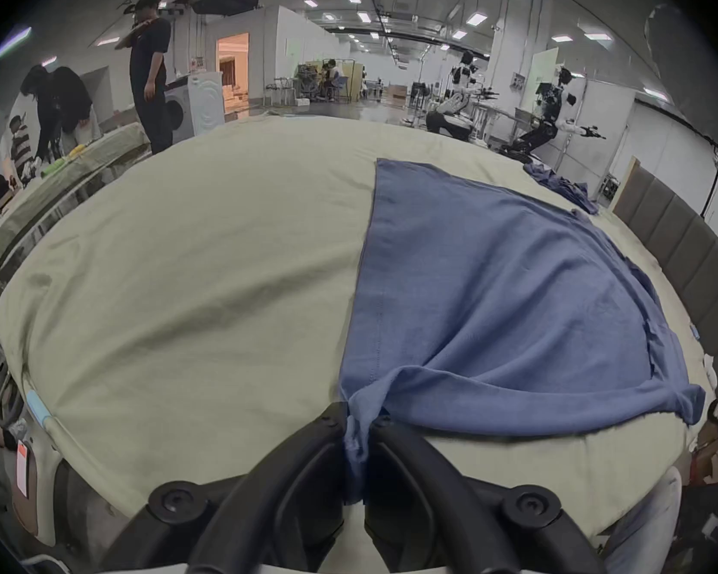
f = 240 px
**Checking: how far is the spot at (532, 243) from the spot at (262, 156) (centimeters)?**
Best guess: 46.9 centimeters.

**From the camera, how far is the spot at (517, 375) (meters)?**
0.133 meters, roughly.

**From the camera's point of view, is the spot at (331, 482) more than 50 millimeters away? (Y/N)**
Y

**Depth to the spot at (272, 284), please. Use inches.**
About 6.9 inches.

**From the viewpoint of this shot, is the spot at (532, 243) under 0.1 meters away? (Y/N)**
N

